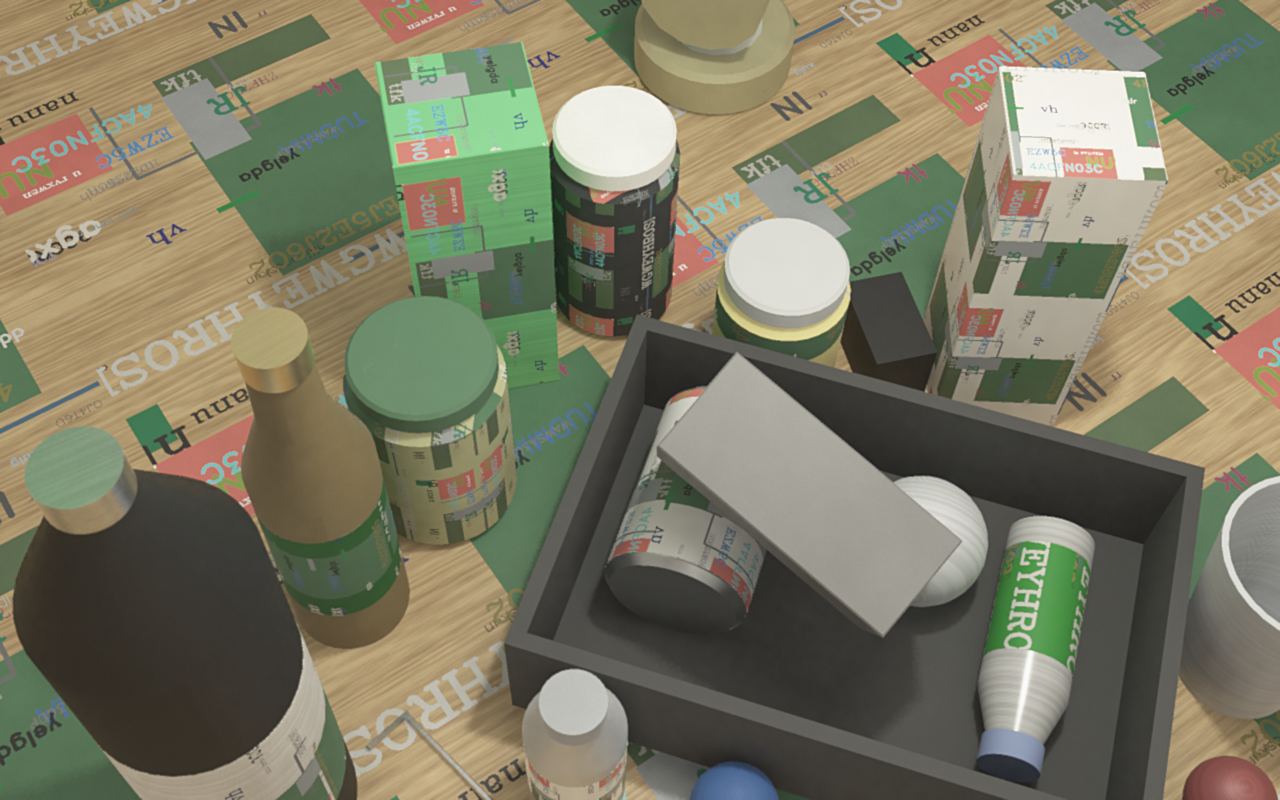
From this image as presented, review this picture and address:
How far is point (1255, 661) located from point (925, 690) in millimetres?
157

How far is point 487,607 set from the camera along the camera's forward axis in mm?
775

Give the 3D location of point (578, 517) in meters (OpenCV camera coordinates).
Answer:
(-0.031, 0.058, 0.737)

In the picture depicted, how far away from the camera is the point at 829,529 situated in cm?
65.3

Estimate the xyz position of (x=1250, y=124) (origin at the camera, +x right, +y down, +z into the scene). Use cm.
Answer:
(40.4, -18.2, 98.0)

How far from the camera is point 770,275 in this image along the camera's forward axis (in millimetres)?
771

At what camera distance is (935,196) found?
0.94 metres

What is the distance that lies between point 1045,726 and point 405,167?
40.2cm

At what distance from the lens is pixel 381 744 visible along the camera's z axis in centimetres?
73.3

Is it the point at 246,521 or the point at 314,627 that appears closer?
the point at 246,521

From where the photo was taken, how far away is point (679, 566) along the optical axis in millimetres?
707

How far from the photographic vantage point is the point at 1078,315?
75.6cm

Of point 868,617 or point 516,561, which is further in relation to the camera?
point 516,561

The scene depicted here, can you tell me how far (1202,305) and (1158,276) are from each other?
3.1 centimetres

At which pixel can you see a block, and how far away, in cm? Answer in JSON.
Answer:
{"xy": [807, 497], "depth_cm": 65.4}

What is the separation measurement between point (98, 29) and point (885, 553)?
67.6 cm

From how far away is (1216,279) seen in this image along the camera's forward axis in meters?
0.91

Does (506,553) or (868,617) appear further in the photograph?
(506,553)
